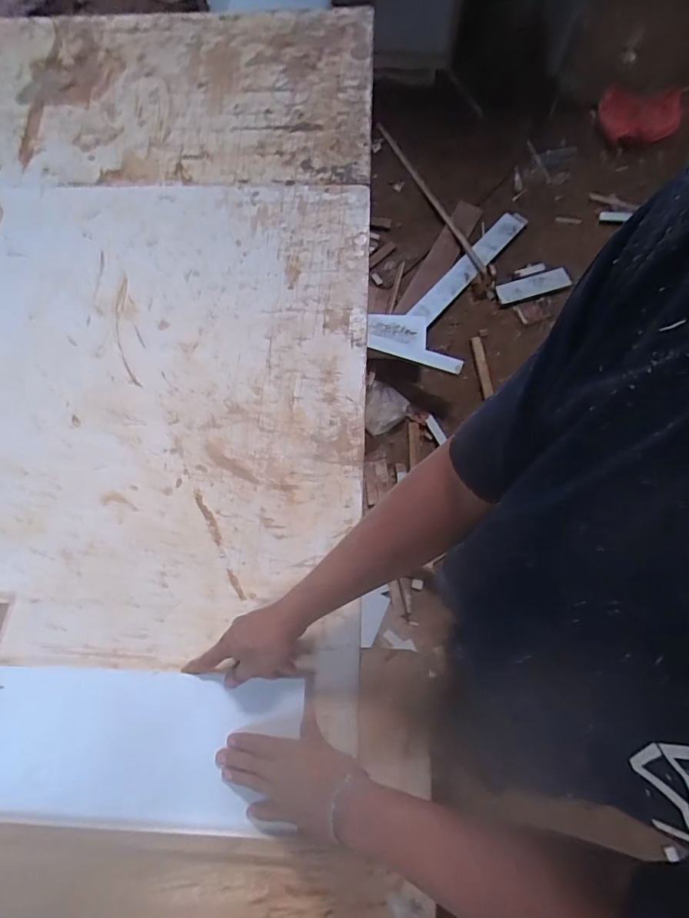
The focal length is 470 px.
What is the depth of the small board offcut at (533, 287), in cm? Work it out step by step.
Endpoints: (497, 298), (569, 275)
Actual span ≈ 26.6 cm
Span in the image = √((569 - 497)² + (298 - 275)²) = 76 px
Distance = focal length · actual span / span in the image = 470 · 26.6 / 76 = 164.5 cm
